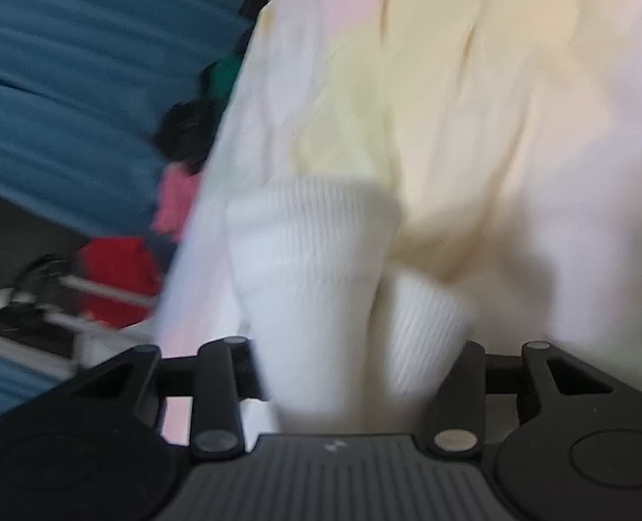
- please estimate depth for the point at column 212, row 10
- roughly 4.2 ft
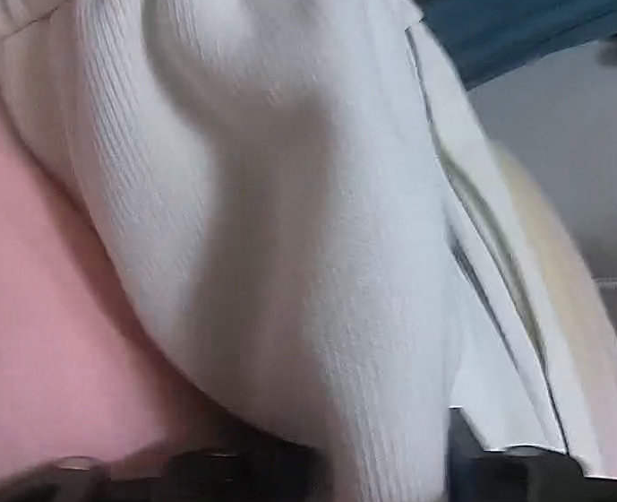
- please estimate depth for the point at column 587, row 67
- roughly 5.1 ft
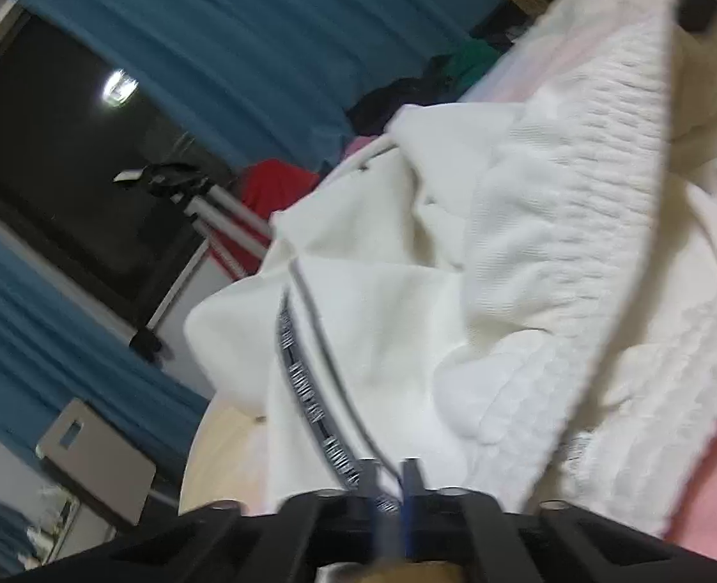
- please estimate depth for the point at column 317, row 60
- roughly 5.4 ft
